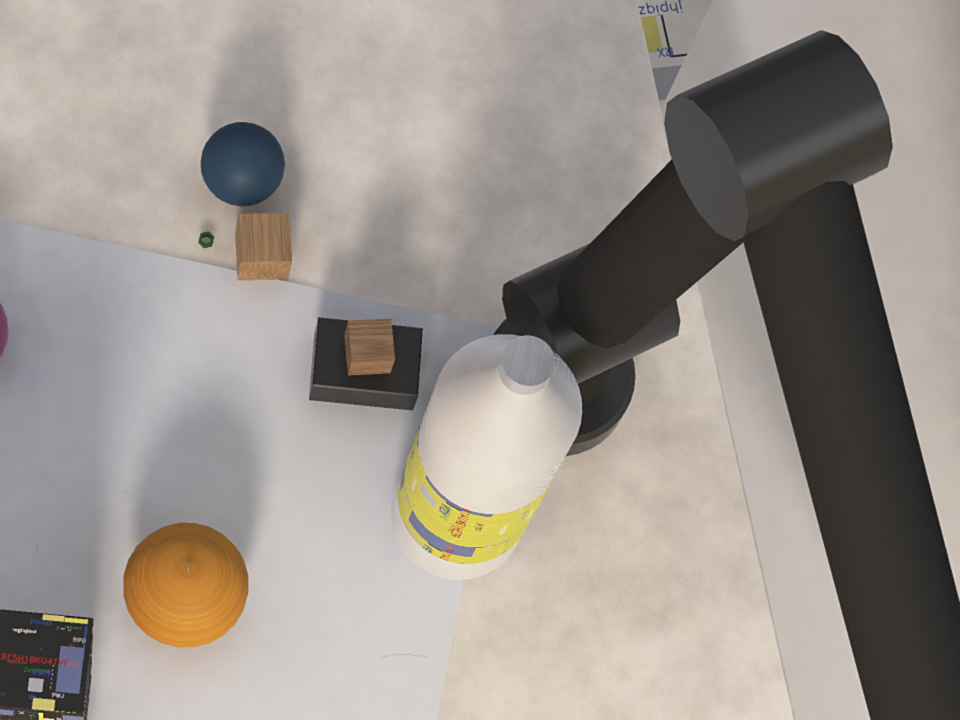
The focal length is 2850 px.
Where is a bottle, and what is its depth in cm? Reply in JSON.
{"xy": [485, 454], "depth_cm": 164.4}
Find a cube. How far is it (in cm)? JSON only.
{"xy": [263, 246], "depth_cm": 189.2}
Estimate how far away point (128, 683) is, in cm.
181.8
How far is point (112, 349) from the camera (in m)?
1.890
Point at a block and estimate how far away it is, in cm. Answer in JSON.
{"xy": [367, 386], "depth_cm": 187.3}
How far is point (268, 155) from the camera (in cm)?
189.7
